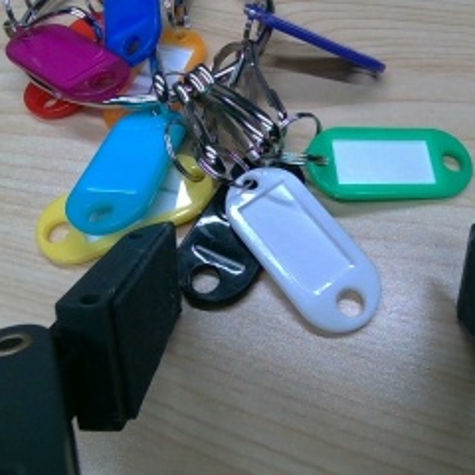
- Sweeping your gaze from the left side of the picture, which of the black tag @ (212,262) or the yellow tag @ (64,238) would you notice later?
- the black tag
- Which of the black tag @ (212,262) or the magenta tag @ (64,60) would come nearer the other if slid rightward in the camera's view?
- the magenta tag
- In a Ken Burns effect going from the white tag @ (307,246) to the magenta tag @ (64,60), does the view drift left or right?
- left
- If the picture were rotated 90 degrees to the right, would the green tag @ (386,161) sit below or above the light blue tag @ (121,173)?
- below
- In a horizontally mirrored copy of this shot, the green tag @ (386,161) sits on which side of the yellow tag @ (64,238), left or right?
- left
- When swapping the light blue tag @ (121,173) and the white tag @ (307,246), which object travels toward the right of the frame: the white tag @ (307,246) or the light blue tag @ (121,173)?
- the light blue tag
